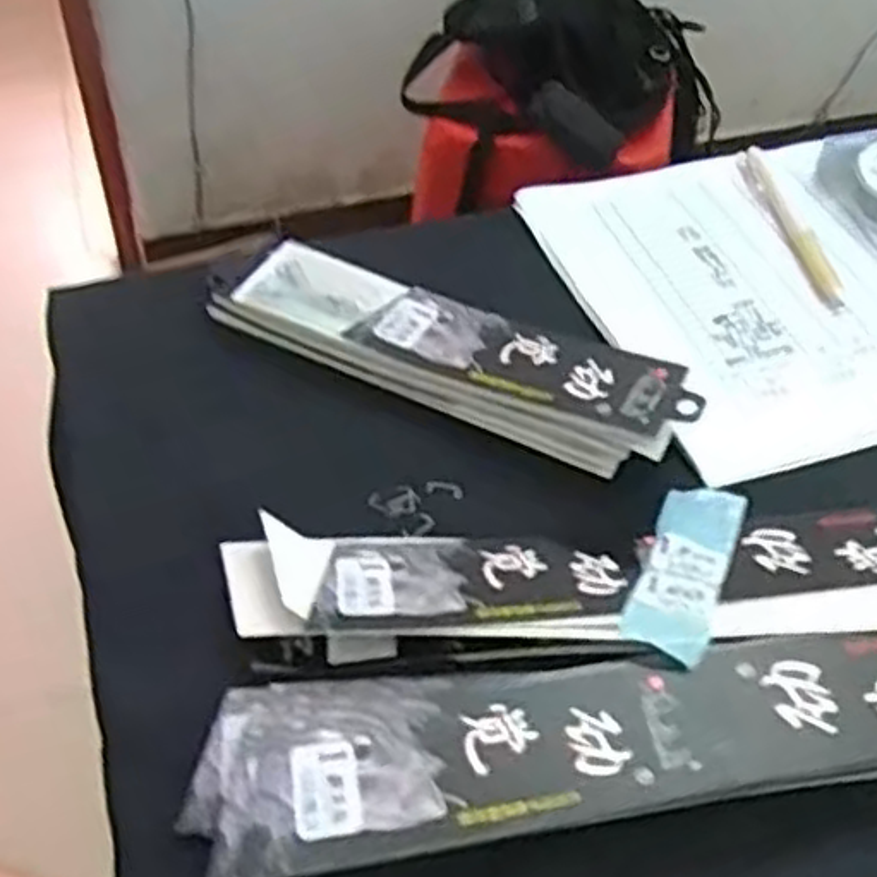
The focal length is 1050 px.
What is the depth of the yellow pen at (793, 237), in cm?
56.1
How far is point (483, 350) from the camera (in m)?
0.453
